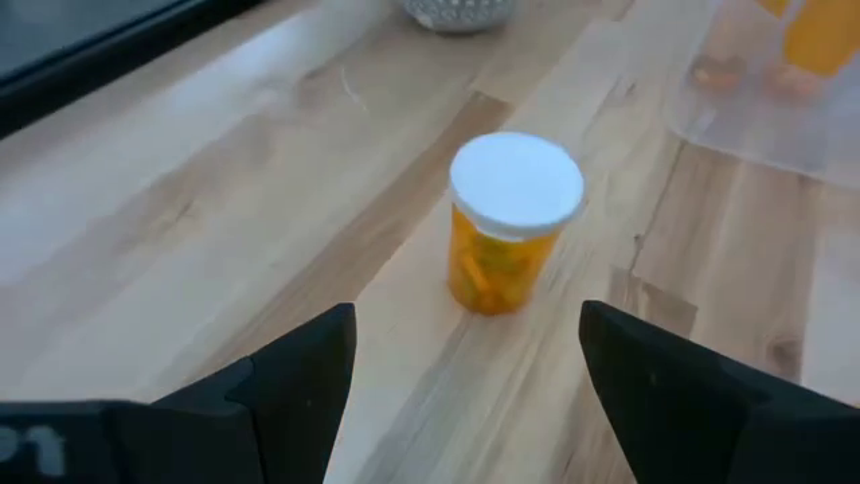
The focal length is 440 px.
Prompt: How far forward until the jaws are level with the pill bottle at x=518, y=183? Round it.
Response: 0.06 m

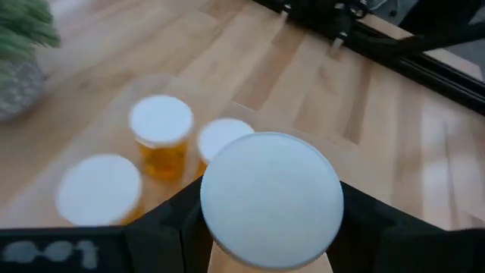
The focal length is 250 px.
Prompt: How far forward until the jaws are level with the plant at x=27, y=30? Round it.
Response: 0.10 m

